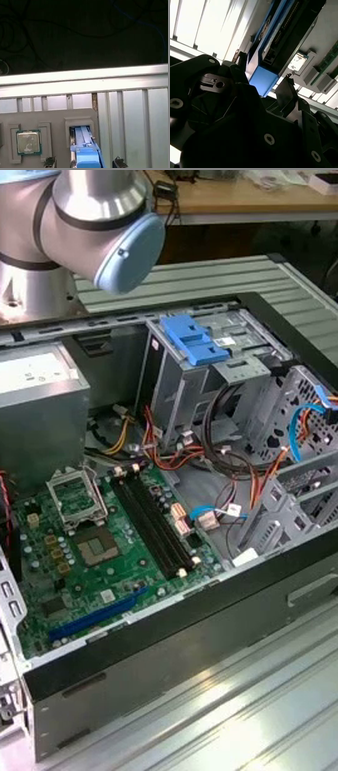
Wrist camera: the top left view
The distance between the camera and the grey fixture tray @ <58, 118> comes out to 279 millimeters.
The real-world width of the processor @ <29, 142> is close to 36 millimeters.
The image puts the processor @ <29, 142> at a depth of 268 millimeters.
